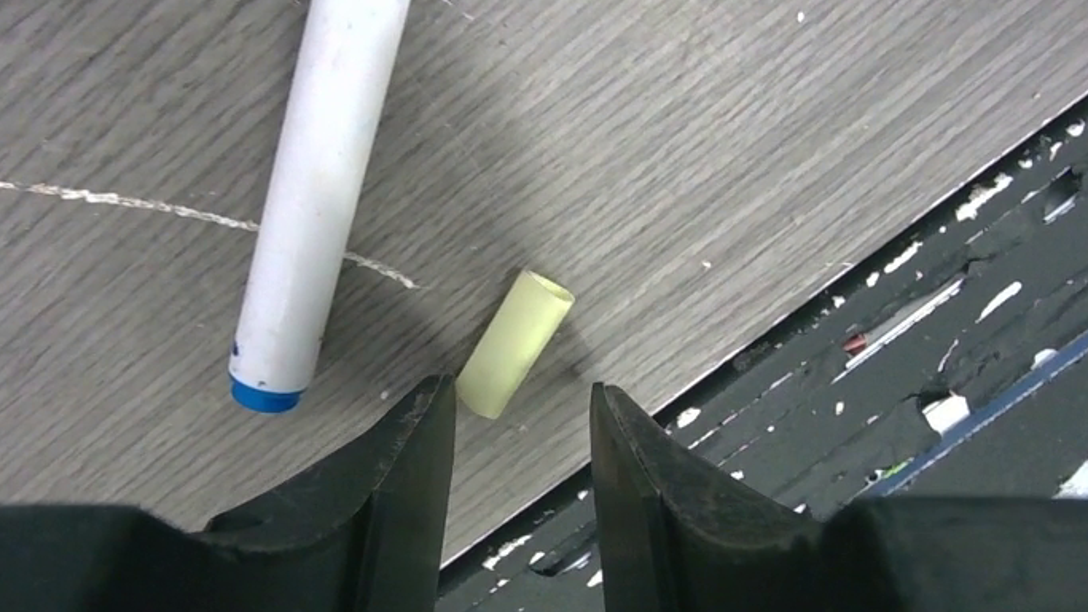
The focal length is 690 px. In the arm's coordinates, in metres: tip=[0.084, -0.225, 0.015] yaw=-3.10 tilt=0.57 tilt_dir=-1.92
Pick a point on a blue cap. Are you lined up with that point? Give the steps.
Blue cap: pixel (263, 400)
Going straight down, the gripper lands at: (516, 397)
Error right in the picture: about -0.051 m
Error up in the picture: about 0.010 m
Picture right, in the arm's axes = (cos(yaw), sin(yaw)) = (cos(-3.10), sin(-3.10)) = (-0.999, -0.042)
Picture up, in the arm's axes = (-sin(yaw), cos(yaw)) = (0.042, -0.999)
Move = error right * picture right + error up * picture up = -0.051 * (-0.999, -0.042) + 0.010 * (0.042, -0.999) = (0.051, -0.008) m
New position = tip + move = (0.084, -0.225) + (0.051, -0.008) = (0.135, -0.233) m
Length of the move = sqrt(0.051^2 + (-0.008)^2) = 0.052 m
Lined up (within 0.02 m)? 0.052 >= 0.02, so no
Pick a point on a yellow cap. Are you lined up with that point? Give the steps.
Yellow cap: pixel (536, 305)
Going straight down, the gripper lands at: (516, 397)
Error right in the picture: about 0.004 m
Error up in the picture: about 0.022 m
Picture right, in the arm's axes = (cos(yaw), sin(yaw)) = (cos(-3.10), sin(-3.10)) = (-0.999, -0.042)
Picture up, in the arm's axes = (-sin(yaw), cos(yaw)) = (0.042, -0.999)
Move = error right * picture right + error up * picture up = 0.004 * (-0.999, -0.042) + 0.022 * (0.042, -0.999) = (-0.003, -0.022) m
New position = tip + move = (0.084, -0.225) + (-0.003, -0.022) = (0.081, -0.247) m
Length of the move = sqrt((-0.003)^2 + (-0.022)^2) = 0.022 m
Lined up (within 0.02 m)? 0.022 >= 0.02, so no
